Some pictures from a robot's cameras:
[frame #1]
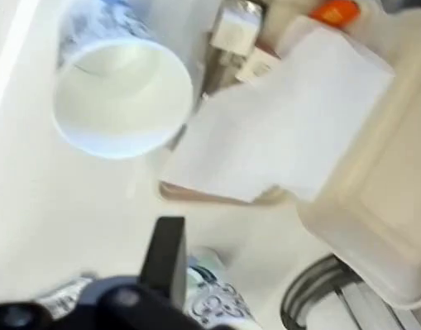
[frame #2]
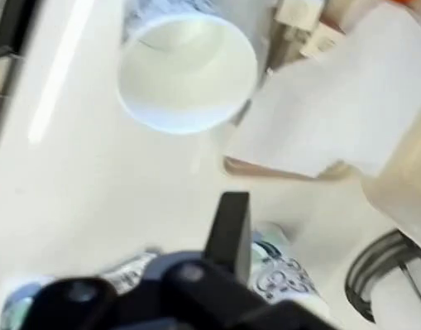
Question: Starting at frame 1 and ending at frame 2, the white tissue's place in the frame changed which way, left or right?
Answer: right

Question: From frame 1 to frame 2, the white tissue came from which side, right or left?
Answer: left

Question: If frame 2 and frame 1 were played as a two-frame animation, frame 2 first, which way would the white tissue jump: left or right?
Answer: left

